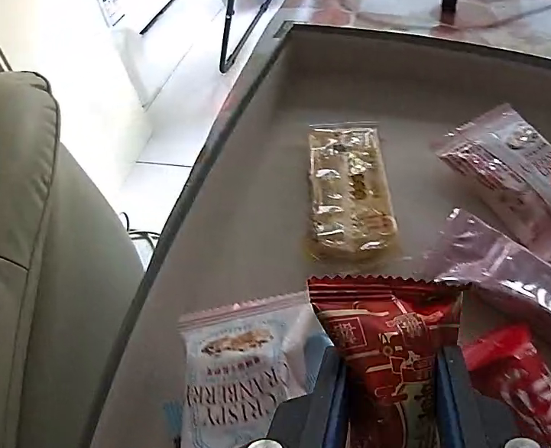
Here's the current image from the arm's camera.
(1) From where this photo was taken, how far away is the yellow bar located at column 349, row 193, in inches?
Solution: 8.2 inches
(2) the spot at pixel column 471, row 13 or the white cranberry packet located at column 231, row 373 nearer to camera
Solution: the white cranberry packet located at column 231, row 373
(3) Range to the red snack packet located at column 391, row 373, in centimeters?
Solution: 10.1 centimeters
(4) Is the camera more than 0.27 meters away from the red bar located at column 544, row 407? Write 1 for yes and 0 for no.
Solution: 0
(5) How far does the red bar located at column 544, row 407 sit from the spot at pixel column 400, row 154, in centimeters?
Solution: 14.7 centimeters
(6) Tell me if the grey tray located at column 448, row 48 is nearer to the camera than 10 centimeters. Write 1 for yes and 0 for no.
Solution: 0
